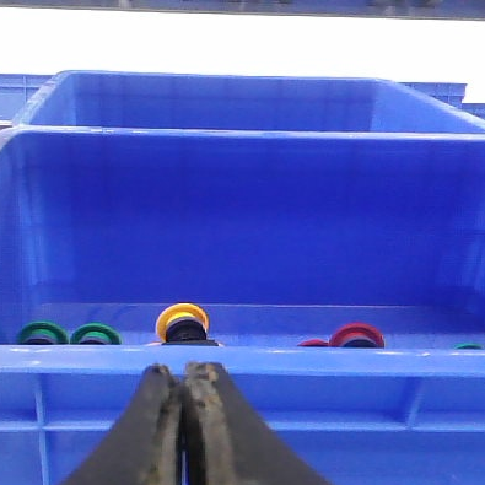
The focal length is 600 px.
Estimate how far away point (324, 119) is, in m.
0.807
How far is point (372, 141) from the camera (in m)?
0.489
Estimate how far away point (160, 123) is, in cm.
80.3
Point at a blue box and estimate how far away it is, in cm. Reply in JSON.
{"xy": [79, 98], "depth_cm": 78.3}
